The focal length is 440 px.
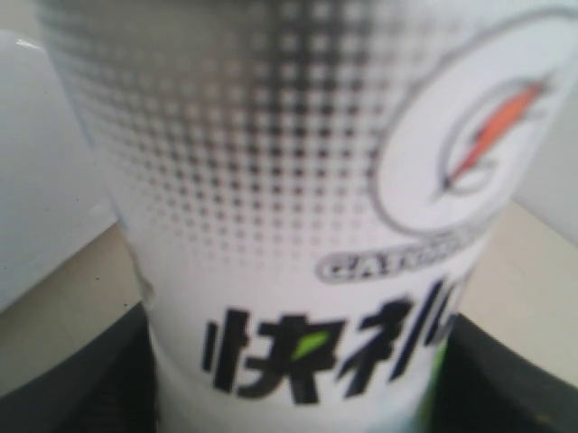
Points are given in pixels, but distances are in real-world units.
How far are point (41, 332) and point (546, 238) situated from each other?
33.7 centimetres

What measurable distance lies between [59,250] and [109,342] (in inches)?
4.78

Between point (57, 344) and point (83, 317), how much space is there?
0.01 metres

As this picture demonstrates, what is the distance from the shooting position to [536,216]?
37.1 centimetres

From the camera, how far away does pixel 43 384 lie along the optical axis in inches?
2.71

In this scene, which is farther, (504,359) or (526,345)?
(526,345)

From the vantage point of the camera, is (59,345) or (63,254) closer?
(59,345)

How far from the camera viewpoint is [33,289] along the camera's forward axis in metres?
0.17

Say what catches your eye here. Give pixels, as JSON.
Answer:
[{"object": "label", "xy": [298, 226]}]

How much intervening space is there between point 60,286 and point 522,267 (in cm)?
27.1

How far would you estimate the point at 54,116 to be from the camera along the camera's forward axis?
262 millimetres

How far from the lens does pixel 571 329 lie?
0.841ft

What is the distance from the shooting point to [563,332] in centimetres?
25.1

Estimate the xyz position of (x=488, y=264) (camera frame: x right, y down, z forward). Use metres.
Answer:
(0.127, 0.042, 0.284)

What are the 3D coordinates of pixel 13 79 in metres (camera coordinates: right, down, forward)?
(-0.172, -0.075, 0.282)

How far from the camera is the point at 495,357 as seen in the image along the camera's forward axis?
77mm

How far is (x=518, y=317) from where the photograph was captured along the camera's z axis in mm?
249

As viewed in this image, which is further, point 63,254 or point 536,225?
point 536,225
